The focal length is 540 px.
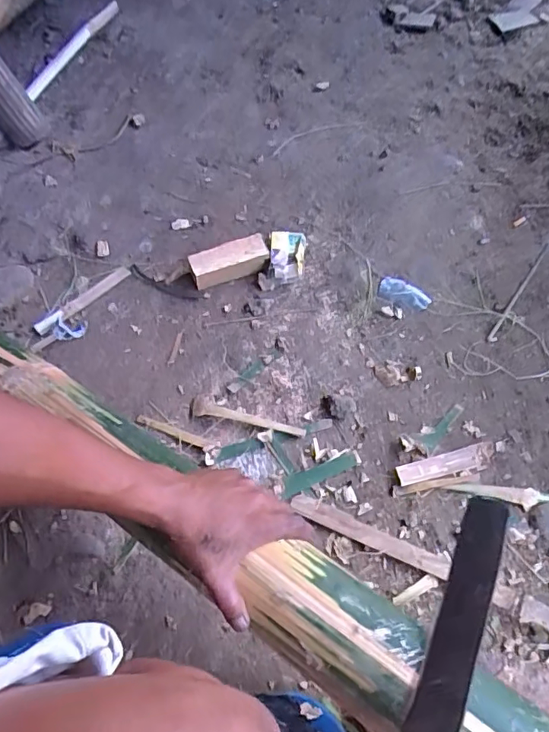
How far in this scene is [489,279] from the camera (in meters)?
0.939

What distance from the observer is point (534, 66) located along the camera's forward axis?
1472 mm

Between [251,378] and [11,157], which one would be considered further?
[11,157]

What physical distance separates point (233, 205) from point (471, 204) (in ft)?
1.506

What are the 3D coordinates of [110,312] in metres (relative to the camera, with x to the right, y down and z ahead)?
(-0.264, -0.084, 0.875)

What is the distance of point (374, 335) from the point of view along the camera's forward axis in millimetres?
864

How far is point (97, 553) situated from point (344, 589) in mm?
366

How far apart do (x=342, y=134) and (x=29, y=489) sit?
1085 millimetres

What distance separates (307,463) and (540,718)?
0.408 metres

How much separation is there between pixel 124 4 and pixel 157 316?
4.260ft

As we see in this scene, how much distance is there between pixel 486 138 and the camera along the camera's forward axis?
125.6cm

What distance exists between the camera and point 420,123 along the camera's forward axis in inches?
49.78

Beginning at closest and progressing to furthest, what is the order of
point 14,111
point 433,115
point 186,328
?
point 186,328 < point 14,111 < point 433,115

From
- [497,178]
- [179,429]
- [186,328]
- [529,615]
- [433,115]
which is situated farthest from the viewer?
[433,115]

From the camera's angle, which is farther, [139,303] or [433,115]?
[433,115]

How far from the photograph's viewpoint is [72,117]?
1.156 m

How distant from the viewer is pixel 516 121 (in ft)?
4.304

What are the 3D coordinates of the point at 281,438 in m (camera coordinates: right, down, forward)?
(0.010, 0.103, 0.757)

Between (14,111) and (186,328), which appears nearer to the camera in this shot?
(186,328)

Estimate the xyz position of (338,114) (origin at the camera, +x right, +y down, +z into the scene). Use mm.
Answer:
(148, -576, 1274)

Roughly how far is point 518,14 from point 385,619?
191.5 cm

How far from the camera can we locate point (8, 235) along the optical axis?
37.00 inches

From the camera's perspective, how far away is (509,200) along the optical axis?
43.03 inches
